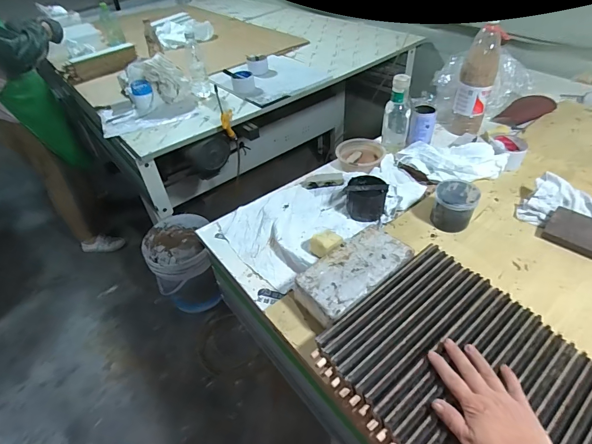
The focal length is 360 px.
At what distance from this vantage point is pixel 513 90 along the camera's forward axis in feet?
3.58

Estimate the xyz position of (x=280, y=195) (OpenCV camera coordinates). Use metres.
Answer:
(-0.038, -0.065, 0.880)

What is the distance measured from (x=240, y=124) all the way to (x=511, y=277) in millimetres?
937

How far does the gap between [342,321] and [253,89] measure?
40.27 inches

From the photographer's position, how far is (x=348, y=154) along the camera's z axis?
38.14 inches

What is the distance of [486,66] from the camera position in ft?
2.95

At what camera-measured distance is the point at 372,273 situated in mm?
593

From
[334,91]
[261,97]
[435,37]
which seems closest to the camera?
[261,97]

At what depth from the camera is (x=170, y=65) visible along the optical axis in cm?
125.3

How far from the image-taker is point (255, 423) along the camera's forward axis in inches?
49.51

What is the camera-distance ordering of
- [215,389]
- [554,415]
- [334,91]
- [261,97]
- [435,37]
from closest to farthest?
1. [554,415]
2. [261,97]
3. [215,389]
4. [435,37]
5. [334,91]

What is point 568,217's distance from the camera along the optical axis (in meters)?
0.70

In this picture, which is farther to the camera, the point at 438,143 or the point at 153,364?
the point at 153,364

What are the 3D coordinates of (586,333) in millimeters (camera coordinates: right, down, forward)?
(459, 176, 563)

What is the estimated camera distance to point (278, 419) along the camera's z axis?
122.3 cm

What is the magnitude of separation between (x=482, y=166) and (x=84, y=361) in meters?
1.69

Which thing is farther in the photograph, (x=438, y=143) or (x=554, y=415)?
(x=438, y=143)

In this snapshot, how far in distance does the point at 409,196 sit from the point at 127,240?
1699mm

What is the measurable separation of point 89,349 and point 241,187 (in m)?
1.08

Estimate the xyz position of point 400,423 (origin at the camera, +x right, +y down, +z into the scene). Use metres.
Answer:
(0.128, 0.247, 0.435)

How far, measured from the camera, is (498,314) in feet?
1.75

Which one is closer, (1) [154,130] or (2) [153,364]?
(1) [154,130]

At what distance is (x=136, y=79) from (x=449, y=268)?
118.3 cm
